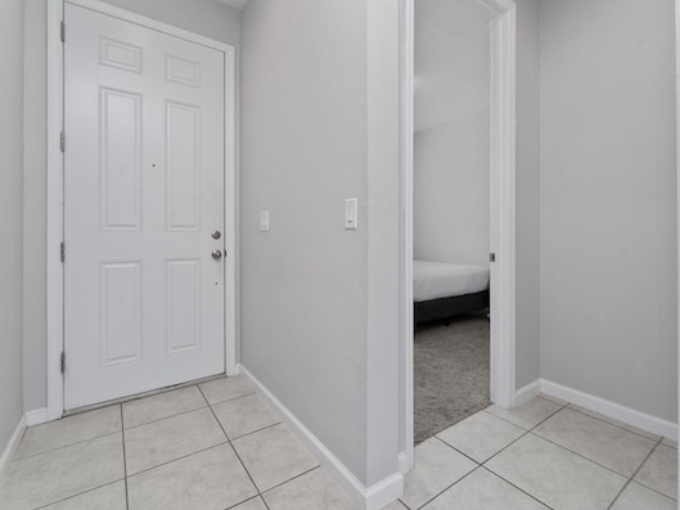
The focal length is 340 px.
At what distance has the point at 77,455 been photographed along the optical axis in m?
1.61

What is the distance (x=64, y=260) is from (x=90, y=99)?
0.91m

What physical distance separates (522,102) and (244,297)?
7.01 feet

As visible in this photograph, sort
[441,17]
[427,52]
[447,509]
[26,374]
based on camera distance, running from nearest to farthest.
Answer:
[447,509]
[26,374]
[441,17]
[427,52]

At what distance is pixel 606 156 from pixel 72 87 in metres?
2.93

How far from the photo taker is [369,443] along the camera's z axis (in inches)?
48.5

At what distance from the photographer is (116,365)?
6.95ft

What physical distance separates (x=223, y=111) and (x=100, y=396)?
6.33 feet

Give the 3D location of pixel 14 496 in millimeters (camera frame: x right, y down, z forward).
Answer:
(-1215, 907, 1364)

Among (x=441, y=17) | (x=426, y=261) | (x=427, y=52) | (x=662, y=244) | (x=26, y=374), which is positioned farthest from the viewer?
(x=426, y=261)

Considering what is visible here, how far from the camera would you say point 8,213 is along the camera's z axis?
1.62 metres

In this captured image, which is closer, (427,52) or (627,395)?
(627,395)

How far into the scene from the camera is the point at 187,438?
171 centimetres

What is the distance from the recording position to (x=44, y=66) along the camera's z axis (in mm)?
1892

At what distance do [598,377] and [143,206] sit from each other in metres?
2.83

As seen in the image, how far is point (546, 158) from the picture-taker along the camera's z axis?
2029 mm

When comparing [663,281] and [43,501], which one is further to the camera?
[663,281]

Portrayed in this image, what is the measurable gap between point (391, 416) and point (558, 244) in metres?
1.49

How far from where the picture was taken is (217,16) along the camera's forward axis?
2.38 m

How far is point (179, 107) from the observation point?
226 cm

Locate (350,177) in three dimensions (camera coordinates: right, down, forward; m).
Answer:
(0.04, -0.29, 1.30)

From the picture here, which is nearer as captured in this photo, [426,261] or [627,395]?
[627,395]

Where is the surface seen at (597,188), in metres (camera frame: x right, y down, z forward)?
(1.43, -0.37, 1.82)
